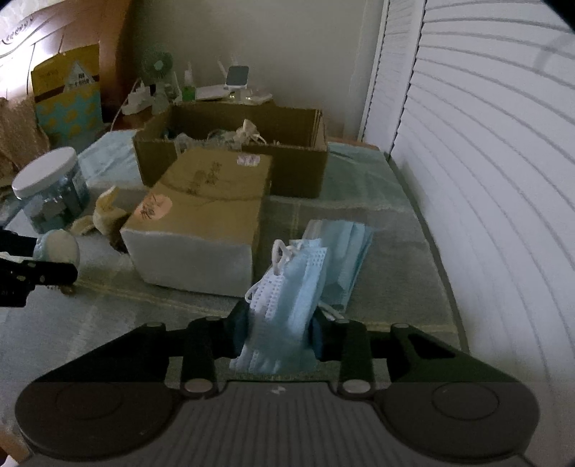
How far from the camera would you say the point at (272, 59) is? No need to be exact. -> Somewhere near 0.77 meters.
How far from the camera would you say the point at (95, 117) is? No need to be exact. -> Somewhere near 0.67 meters.
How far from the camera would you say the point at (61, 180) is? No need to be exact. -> Somewhere near 0.22 meters.
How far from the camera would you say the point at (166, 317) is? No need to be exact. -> Somewhere near 0.18 meters.
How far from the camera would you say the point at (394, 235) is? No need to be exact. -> Somewhere near 0.26 meters.
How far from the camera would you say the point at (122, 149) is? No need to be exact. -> Somewhere near 0.39 meters.
